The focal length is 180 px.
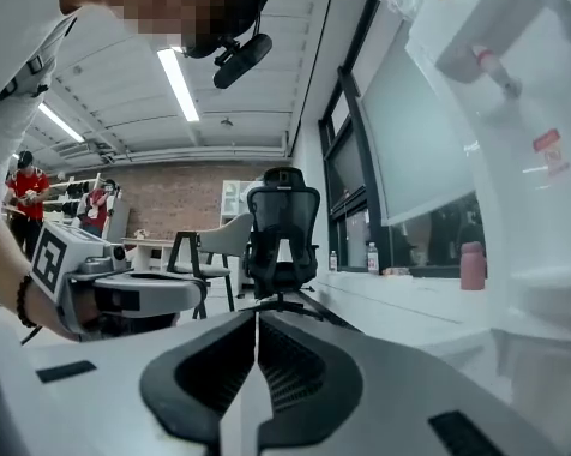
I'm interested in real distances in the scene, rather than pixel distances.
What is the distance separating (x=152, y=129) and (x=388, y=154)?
3.780m

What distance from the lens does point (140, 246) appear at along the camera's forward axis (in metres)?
2.496

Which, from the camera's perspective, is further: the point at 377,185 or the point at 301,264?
the point at 377,185

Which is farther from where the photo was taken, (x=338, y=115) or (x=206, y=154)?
(x=206, y=154)

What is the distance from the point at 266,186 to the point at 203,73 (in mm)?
2086

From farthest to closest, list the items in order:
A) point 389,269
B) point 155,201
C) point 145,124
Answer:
point 155,201 > point 145,124 > point 389,269

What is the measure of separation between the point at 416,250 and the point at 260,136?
3.170m

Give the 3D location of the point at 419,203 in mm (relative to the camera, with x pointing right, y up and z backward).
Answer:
(817, 144, -985)

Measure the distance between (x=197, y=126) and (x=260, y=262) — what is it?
296.3cm

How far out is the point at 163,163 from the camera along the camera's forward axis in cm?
320.1

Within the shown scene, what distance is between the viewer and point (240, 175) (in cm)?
335.8

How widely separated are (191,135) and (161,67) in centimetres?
136.3

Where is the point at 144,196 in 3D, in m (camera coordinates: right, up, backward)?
(-2.878, 0.655, -3.022)

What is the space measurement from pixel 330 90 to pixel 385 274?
2.215 meters

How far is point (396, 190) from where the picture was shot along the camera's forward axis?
1.187 m

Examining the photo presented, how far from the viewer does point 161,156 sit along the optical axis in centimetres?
296.9

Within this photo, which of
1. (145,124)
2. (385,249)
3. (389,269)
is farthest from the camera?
(145,124)

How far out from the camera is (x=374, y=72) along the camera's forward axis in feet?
3.921

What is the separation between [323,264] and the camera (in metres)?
2.163

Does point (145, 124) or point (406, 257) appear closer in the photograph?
point (406, 257)

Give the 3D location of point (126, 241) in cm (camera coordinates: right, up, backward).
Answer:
(-268.1, -25.2, -238.3)

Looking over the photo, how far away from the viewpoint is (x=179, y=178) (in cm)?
319.3

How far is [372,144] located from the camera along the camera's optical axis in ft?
4.555
